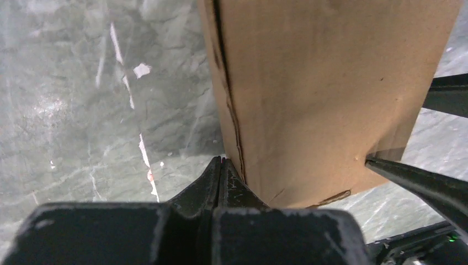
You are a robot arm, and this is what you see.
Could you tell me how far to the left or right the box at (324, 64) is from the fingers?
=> Right by 0.039m.
